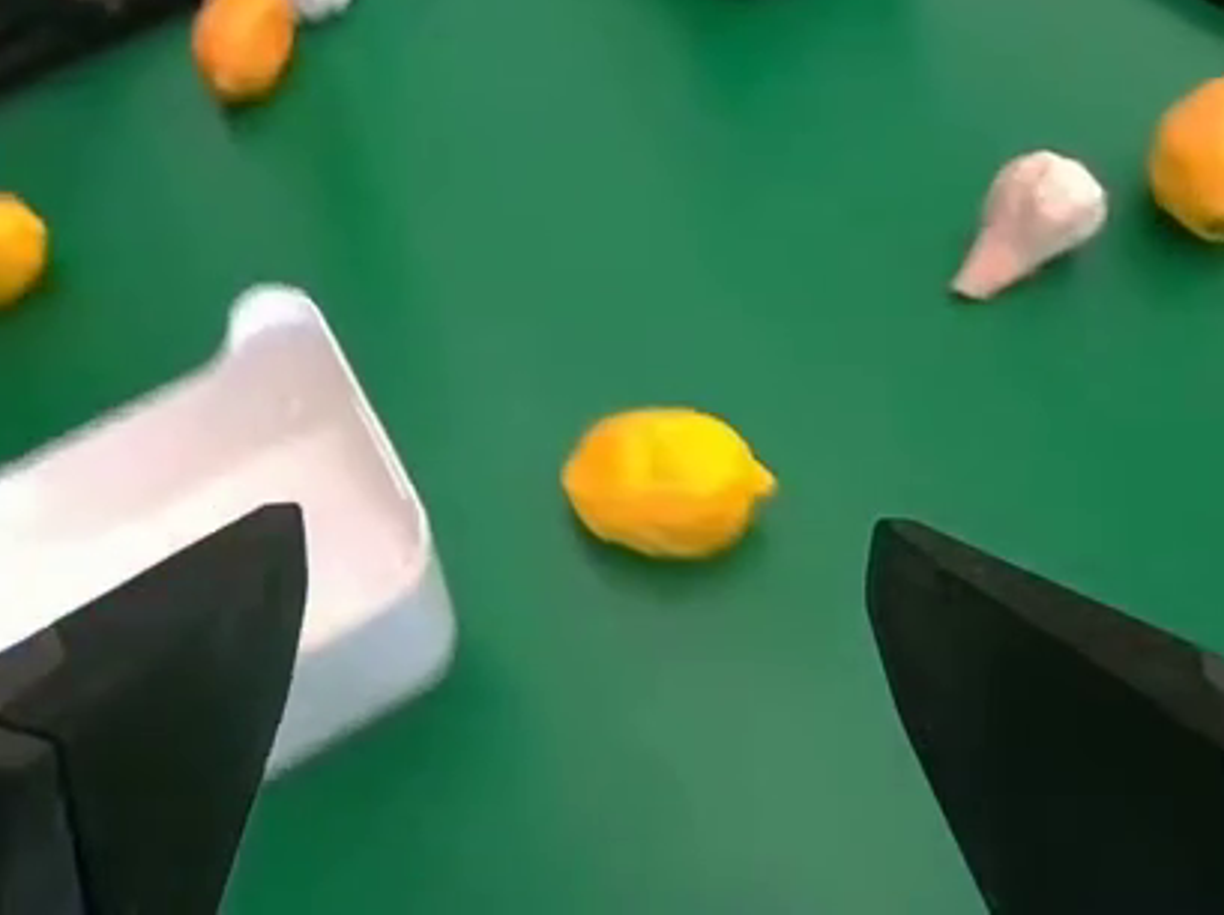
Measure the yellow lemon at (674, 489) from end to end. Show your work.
Physical size ≈ 6.3 cm
Opposite edges: (590, 428), (740, 537)
Size in pixels = √((740 - 590)² + (537 - 428)²) = 185 px
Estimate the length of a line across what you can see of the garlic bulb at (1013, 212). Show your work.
Physical size ≈ 3.7 cm
Opposite edges: (994, 180), (1042, 263)
Size in pixels = √((1042 - 994)² + (263 - 180)²) = 96 px
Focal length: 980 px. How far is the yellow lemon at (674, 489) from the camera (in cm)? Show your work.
Depth = focal length × physical size / size in pixels = 980 × 6.3 / 185 = 33.4 cm
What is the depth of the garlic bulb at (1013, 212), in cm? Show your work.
Depth = focal length × physical size / size in pixels = 980 × 3.7 / 96 = 37.8 cm
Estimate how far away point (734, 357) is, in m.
0.394
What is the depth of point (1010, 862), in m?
0.082
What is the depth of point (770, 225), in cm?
43.0
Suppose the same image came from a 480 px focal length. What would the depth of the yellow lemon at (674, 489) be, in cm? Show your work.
Depth = focal length × physical size / size in pixels = 480 × 6.3 / 185 = 16.3 cm
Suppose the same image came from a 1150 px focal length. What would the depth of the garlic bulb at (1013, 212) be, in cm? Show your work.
Depth = focal length × physical size / size in pixels = 1150 × 3.7 / 96 = 44.3 cm
